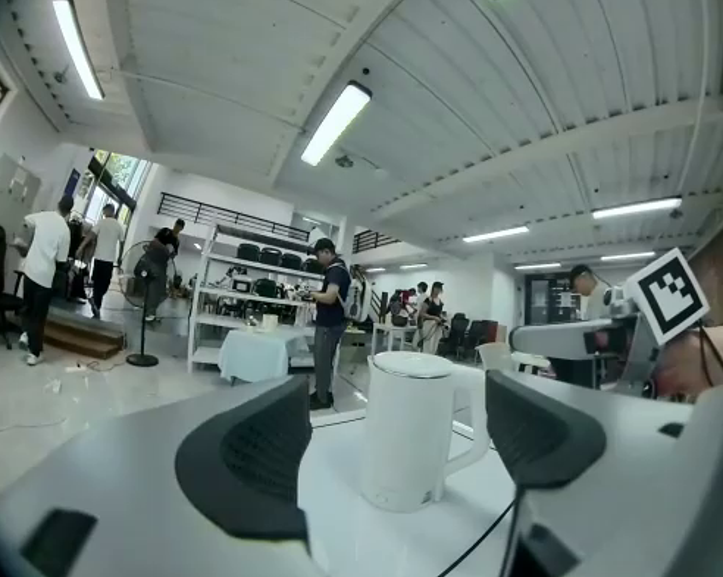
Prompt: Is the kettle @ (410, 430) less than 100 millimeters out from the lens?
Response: no

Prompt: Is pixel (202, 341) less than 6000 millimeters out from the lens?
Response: yes

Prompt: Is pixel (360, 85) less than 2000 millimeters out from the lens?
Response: yes

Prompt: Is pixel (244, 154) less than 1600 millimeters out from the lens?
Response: no

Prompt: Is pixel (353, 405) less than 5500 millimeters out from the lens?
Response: yes

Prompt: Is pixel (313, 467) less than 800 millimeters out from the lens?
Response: yes

